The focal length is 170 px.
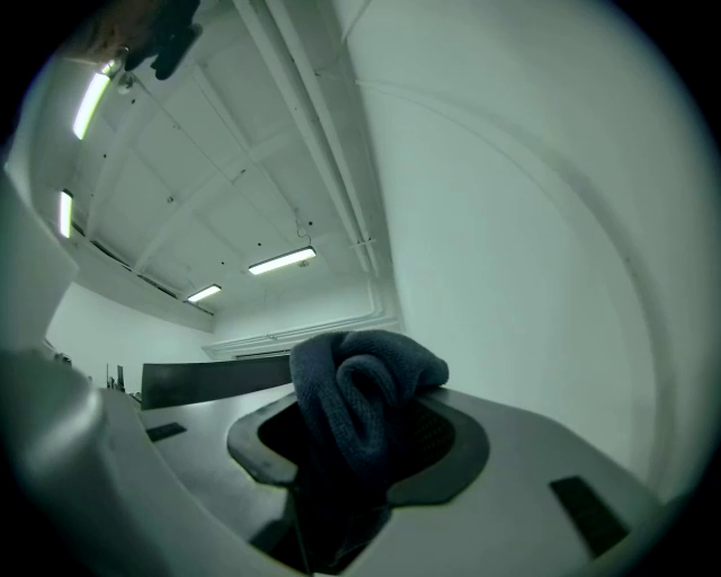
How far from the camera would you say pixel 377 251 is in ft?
9.723

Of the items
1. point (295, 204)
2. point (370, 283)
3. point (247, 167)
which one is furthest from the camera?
point (370, 283)

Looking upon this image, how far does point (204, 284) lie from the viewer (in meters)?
3.416

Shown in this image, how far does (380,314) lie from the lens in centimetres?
314.0

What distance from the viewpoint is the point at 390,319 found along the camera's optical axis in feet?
10.425

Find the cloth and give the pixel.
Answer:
[363, 389]

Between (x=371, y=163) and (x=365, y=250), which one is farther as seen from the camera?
(x=365, y=250)

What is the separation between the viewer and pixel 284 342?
366.3 cm

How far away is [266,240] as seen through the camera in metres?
2.781

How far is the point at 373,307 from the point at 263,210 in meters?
2.400

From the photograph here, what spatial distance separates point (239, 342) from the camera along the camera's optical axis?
11.863 feet

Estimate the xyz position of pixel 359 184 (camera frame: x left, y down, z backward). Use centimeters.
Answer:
(1.0, -149.0, -210.0)

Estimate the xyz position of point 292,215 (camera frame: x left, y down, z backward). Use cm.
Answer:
(107.9, -122.0, -245.0)

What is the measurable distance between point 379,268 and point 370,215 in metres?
1.065

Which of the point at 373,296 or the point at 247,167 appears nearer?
the point at 247,167

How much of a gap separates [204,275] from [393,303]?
171.45 inches

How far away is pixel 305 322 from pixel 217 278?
2383 mm

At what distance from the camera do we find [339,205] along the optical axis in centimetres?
180.0
